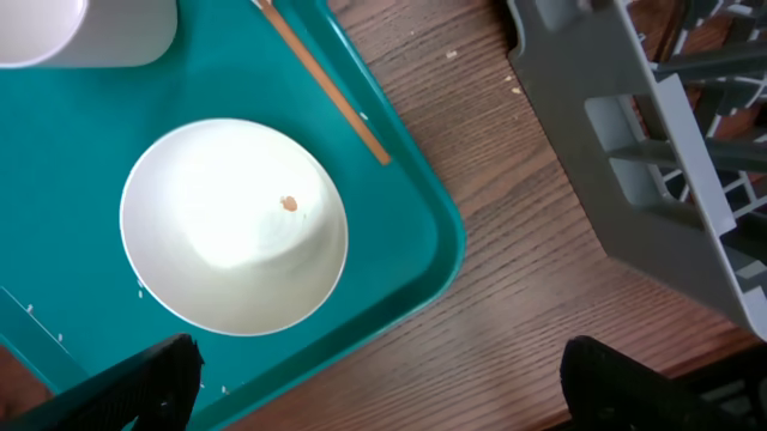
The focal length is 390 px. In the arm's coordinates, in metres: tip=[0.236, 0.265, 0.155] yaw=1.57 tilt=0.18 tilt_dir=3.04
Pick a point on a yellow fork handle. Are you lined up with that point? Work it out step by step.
Yellow fork handle: at (324, 83)
Going straight down, the gripper lands at: (377, 208)
Gap right in the image ≈ -0.031 m
Gap up in the image ≈ 0.076 m
Image right, in the arm's axes = (cos(yaw), sin(yaw)) = (cos(1.57), sin(1.57)) = (0.001, 1.000)
Image up, in the arm's axes = (-sin(yaw), cos(yaw)) = (-1.000, 0.001)
Move = gap right × image right + gap up × image up = -0.031 × (0.001, 1.000) + 0.076 × (-1.000, 0.001) = (-0.076, -0.031) m
New position = tip + move = (0.236, 0.265) + (-0.076, -0.031) = (0.160, 0.234) m
Distance to move = √((-0.076)² + (-0.031)²) = 0.082 m
Lined up (within 0.02 m)? 0.082 ≥ 0.02, so no
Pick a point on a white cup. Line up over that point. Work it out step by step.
White cup: at (83, 29)
Going straight down, the gripper lands at: (377, 208)
Gap right in the image ≈ -0.111 m
Gap up in the image ≈ 0.089 m
Image right, in the arm's axes = (cos(yaw), sin(yaw)) = (cos(1.57), sin(1.57)) = (0.001, 1.000)
Image up, in the arm's axes = (-sin(yaw), cos(yaw)) = (-1.000, 0.001)
Move = gap right × image right + gap up × image up = -0.111 × (0.001, 1.000) + 0.089 × (-1.000, 0.001) = (-0.089, -0.111) m
New position = tip + move = (0.236, 0.265) + (-0.089, -0.111) = (0.147, 0.154) m
Distance to move = √((-0.089)² + (-0.111)²) = 0.142 m
Already lined up (within 0.02 m)? 0.142 ≥ 0.02, so no
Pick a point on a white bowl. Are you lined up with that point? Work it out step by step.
White bowl: at (234, 228)
Going straight down, the gripper lands at: (377, 208)
Gap right in the image ≈ -0.091 m
Gap up in the image ≈ -0.012 m
Image right, in the arm's axes = (cos(yaw), sin(yaw)) = (cos(1.57), sin(1.57)) = (0.001, 1.000)
Image up, in the arm's axes = (-sin(yaw), cos(yaw)) = (-1.000, 0.001)
Move = gap right × image right + gap up × image up = -0.091 × (0.001, 1.000) + (-0.012) × (-1.000, 0.001) = (0.012, -0.091) m
New position = tip + move = (0.236, 0.265) + (0.012, -0.091) = (0.248, 0.174) m
Distance to move = √(0.012² + (-0.091)²) = 0.092 m
Lined up (within 0.02 m)? 0.092 ≥ 0.02, so no
